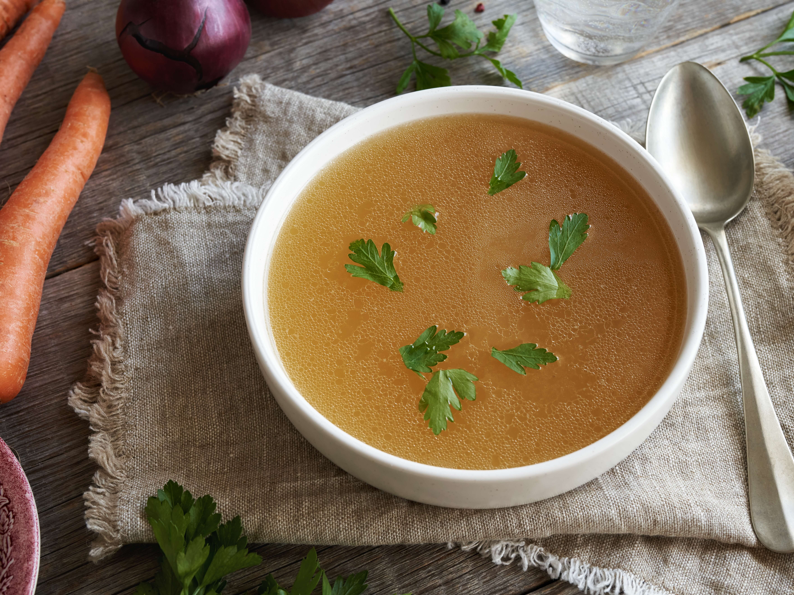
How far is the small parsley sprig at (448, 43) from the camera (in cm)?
55.5
